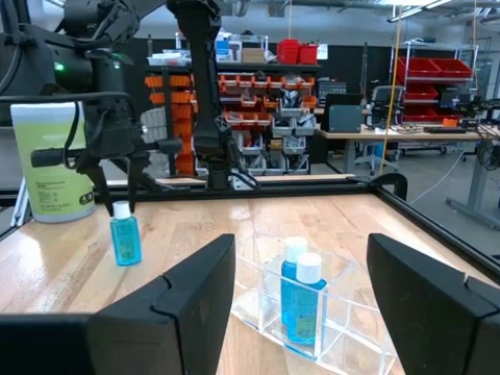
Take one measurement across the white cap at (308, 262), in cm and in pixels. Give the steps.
Real span ~ 2.8 cm
Edge pixels: (308, 252), (308, 283)
Apparent span = 283 - 252 = 31 px
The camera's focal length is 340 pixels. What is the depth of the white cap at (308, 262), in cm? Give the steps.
Depth = focal length * real span / apparent span = 340 * 2.8 / 31 = 30.7 cm
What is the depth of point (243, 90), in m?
2.29
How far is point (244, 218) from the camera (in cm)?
65.2
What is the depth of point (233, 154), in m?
0.74
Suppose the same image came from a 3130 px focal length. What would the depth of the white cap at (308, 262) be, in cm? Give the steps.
Depth = focal length * real span / apparent span = 3130 * 2.8 / 31 = 282.7 cm
